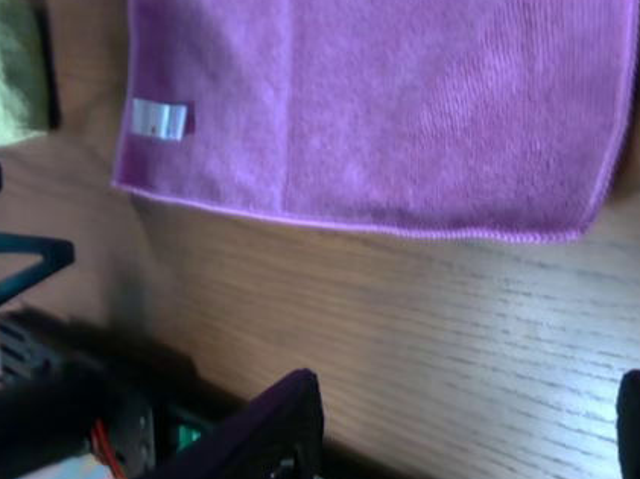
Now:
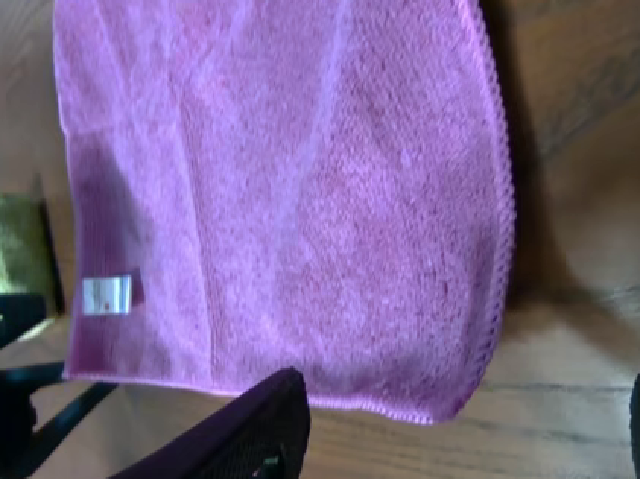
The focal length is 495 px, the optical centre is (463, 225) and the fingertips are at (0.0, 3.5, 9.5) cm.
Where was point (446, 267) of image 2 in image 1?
[552, 151]
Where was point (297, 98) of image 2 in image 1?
out of view
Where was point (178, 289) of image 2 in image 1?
[246, 128]
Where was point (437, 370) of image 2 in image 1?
[545, 216]
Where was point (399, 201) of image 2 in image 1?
[522, 96]
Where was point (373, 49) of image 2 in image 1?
out of view
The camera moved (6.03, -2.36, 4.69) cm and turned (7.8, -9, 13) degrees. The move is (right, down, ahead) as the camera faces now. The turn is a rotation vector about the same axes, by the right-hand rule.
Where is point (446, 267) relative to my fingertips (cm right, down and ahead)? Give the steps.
Match in image 1: (552, 151)
Lens distortion: small
Corrected for the turn = (552, 151) rotated by (-7.8, 9, -13) degrees = (621, 189)
Disparity in x = 621 − 446 = 175 px
Pixels from centre = 621 − 463 = 158 px
Depth = (focal length × move right − pixels from centre × move ahead) / disparity = (495 × 6.03 − 158 × 4.69) / 175 = (2984.85 − 741.02) / 175 = 2243.83 / 175 = 12.8 cm
Right of the camera = (x − centre x) × depth / focal length = (446 − 463) × 12.8 / 495 = -0.4 cm
Down from the camera = (y − centre y) × depth / focal length = (267 − 225) × 12.8 / 495 = 1.1 cm
From the fingertips = (right, down, depth) − fingertips = (-0.4, 1.1, 12.8) − (0.0, 3.5, 9.5) = (-0.4, -2.4, 3.3) cm
If I closed now, would that point be between the fingertips? no
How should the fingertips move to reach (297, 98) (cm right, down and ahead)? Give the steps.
Match in image 1: out of view, so can't triangulate
Depth ≈ 16.5 cm
Right of the camera = (x − centre x) × depth / focal length = (297 − 463) × 16.5 / 495 = -5.5 cm
Down from the camera = (y − centre y) × depth / focal length = (98 − 225) × 16.5 / 495 = -4.2 cm
From the fingertips = (right, down, depth) − fingertips = (-5.5, -4.2, 16.5) − (0.0, 3.5, 9.5) = (-5.5, -7.7, 7.0) cm
If I closed now, would that point be between the fingertips? no
